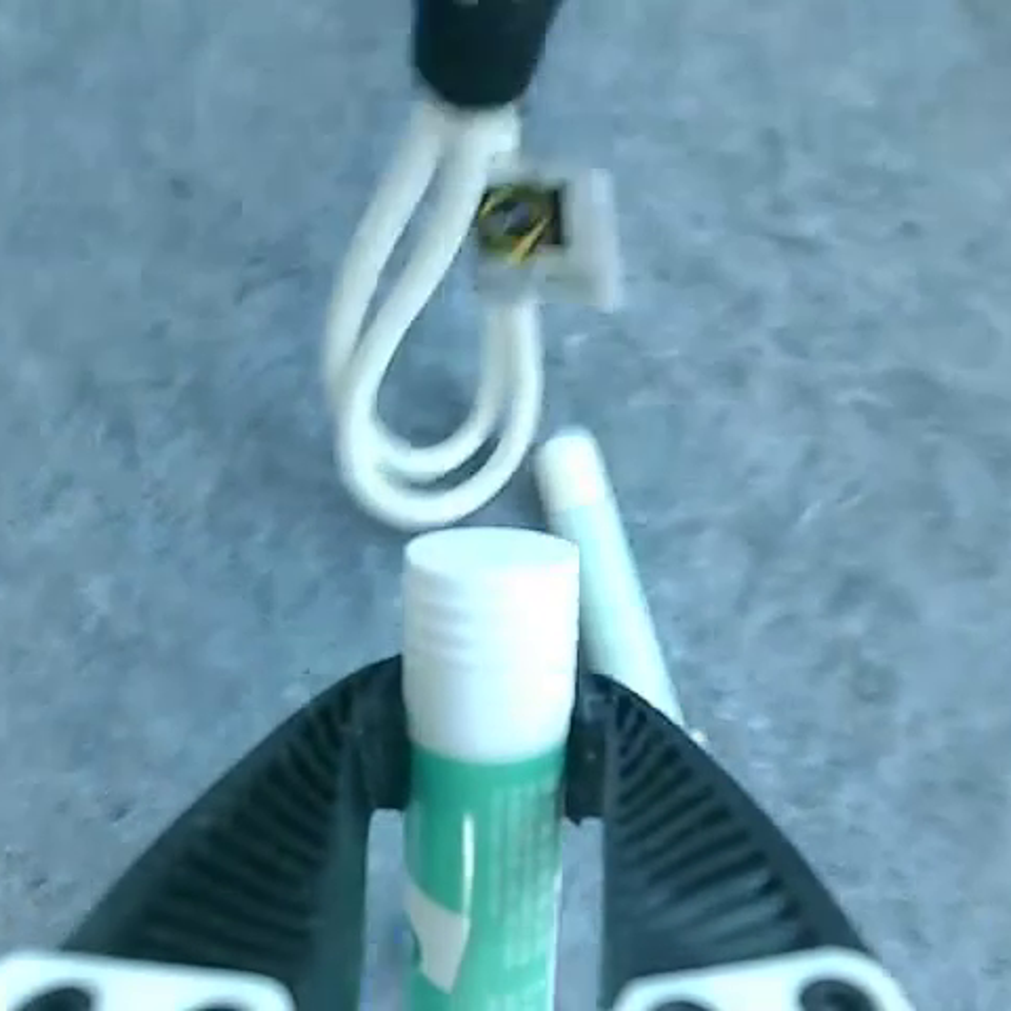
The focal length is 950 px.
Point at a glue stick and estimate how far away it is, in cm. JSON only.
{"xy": [487, 811], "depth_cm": 11.3}
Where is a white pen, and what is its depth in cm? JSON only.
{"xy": [607, 590], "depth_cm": 17.7}
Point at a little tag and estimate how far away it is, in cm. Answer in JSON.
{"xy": [536, 224], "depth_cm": 14.6}
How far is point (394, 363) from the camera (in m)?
0.191
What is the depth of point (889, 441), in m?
0.189
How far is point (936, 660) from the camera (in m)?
0.183
